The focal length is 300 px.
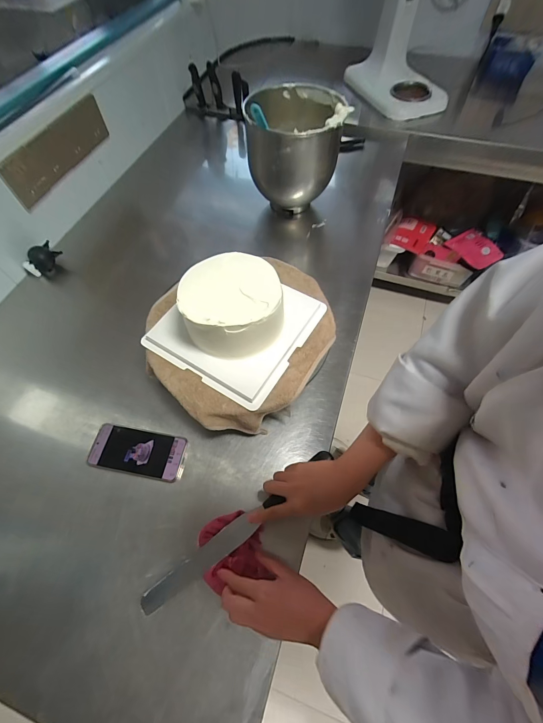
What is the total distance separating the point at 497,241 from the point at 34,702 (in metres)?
1.878

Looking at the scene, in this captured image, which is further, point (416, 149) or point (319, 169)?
point (416, 149)

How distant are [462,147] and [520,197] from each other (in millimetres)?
672

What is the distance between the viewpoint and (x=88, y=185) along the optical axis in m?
0.823

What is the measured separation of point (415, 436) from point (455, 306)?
14.5 centimetres

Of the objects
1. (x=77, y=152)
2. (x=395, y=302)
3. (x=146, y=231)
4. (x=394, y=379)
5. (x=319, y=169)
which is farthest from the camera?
(x=395, y=302)

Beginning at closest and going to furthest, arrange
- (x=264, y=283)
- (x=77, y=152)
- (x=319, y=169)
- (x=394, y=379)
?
1. (x=394, y=379)
2. (x=264, y=283)
3. (x=319, y=169)
4. (x=77, y=152)

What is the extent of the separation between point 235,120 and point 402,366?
1.177m

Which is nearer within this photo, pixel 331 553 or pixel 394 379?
pixel 394 379

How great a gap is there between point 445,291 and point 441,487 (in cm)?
144.3

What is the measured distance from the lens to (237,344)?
0.438m

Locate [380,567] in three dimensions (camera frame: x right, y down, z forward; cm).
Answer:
(15.1, 28.5, 40.9)

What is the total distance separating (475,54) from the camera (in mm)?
1212

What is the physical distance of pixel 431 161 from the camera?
1049 mm

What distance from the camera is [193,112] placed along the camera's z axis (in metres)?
1.115

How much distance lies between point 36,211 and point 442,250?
147.9 cm

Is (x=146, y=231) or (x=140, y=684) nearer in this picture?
(x=140, y=684)

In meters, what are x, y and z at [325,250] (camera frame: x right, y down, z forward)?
(0.131, -0.269, 0.754)

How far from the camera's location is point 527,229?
131.7 centimetres

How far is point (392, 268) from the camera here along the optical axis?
1.520 meters

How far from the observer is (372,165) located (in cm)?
105.0

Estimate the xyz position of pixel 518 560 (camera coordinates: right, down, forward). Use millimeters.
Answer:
(164, 133, 199)

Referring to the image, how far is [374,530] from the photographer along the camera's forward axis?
1.370 ft
